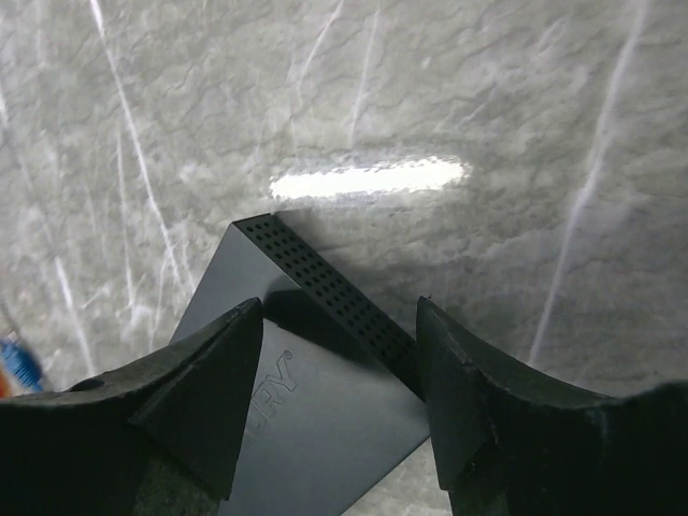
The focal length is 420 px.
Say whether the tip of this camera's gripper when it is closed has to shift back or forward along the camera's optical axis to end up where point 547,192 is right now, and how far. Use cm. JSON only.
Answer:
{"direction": "back", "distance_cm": 2.2}

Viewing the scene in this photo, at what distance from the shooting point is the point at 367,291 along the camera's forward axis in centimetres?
16.2

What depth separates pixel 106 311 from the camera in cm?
23.9

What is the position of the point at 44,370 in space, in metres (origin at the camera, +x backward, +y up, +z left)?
(-0.287, -0.079, 0.211)

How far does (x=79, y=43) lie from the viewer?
0.657 ft

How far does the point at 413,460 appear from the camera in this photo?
0.559 ft

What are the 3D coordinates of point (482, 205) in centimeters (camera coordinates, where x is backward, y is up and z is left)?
(-13.6, 1.6, -4.2)

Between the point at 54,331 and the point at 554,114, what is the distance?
30.5 cm

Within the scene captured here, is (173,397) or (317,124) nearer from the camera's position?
(173,397)

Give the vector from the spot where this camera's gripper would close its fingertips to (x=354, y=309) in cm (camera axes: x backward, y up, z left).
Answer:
(-0.2, -0.1, -0.6)

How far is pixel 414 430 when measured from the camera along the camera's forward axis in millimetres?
137

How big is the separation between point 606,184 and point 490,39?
0.178 ft

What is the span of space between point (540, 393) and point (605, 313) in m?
0.076

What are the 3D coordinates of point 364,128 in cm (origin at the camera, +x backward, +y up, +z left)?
(-14.8, 4.4, -0.5)

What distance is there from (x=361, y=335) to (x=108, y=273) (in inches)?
6.47

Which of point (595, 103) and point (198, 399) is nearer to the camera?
point (198, 399)

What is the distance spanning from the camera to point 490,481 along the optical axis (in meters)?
0.071

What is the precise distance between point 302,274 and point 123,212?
0.395ft

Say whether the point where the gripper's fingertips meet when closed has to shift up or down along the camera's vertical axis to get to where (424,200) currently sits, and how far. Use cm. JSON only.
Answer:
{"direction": "up", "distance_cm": 3.7}

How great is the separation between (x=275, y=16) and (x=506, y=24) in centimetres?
8.2

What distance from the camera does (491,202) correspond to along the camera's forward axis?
13.5cm

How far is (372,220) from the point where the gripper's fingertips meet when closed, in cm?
3.4

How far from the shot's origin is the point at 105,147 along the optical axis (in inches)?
8.21

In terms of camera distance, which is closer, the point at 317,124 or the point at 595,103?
the point at 595,103

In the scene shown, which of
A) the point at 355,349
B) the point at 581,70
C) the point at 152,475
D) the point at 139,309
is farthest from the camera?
the point at 139,309

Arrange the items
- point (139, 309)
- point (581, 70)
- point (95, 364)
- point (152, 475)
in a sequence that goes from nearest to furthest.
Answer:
point (152, 475) < point (581, 70) < point (139, 309) < point (95, 364)

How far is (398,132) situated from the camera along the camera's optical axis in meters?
0.143
